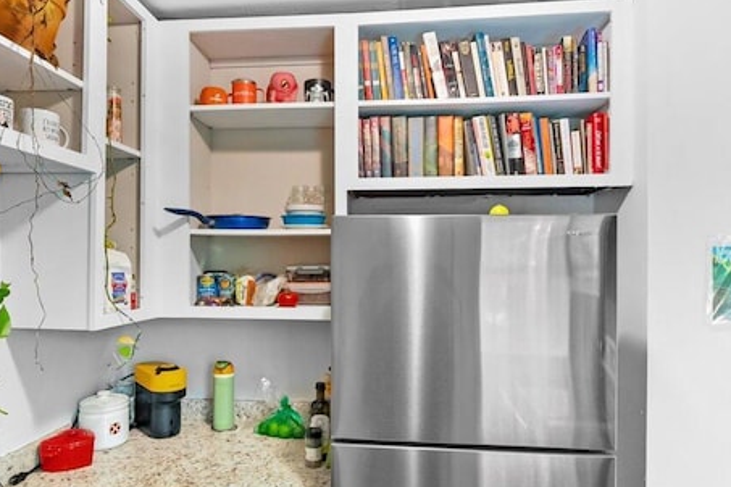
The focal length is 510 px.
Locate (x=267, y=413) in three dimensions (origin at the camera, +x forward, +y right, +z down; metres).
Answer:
(1.95, -0.39, 0.67)

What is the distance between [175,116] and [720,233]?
178 cm

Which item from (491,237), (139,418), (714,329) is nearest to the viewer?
(491,237)

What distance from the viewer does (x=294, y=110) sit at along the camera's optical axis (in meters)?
1.82

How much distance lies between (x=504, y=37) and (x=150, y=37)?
3.96 ft

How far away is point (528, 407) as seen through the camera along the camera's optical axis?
1.24m

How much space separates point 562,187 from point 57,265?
1.55 m

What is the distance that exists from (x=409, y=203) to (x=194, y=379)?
110cm

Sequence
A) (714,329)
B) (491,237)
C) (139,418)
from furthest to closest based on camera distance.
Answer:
1. (139,418)
2. (714,329)
3. (491,237)

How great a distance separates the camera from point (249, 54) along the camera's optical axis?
6.60 feet

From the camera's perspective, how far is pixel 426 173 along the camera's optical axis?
5.81ft

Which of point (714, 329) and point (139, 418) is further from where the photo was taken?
point (139, 418)

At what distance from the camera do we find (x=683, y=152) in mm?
1573

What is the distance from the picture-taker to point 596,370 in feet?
4.05

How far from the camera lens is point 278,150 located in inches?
80.3

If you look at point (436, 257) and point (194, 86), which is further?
point (194, 86)

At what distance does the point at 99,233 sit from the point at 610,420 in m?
1.42

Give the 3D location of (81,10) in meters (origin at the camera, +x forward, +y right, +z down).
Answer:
(1.42, -0.76, -0.62)

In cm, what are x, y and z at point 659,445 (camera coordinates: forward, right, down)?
(151, 88, 61)

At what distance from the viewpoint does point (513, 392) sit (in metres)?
1.24

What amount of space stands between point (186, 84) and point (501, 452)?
1.55 metres

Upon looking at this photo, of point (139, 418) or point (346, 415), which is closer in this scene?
point (346, 415)

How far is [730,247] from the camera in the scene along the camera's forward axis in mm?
1550
